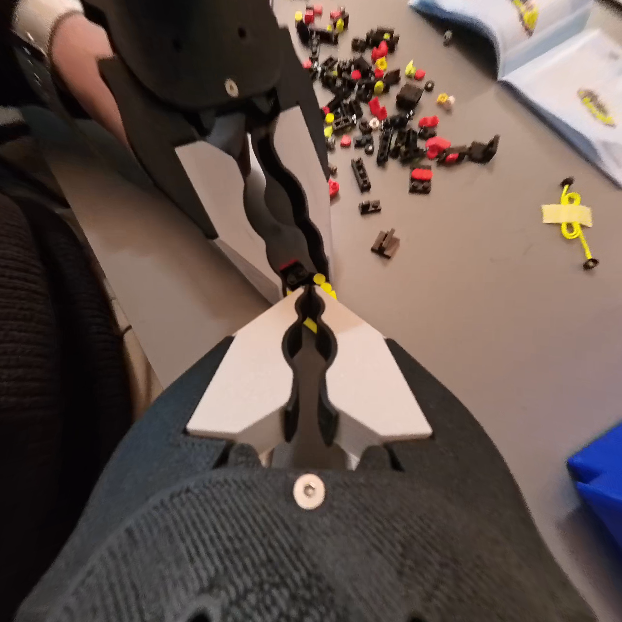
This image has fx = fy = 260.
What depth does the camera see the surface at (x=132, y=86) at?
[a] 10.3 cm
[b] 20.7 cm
a
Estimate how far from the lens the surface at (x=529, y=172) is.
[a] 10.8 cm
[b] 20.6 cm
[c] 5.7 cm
b
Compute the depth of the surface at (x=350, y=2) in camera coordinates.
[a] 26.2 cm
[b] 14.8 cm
a
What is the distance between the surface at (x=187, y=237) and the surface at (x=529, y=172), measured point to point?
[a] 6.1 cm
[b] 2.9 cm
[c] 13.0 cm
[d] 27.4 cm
d
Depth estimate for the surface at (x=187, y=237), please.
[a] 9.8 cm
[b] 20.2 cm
b
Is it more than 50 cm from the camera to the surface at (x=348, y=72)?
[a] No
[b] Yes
a
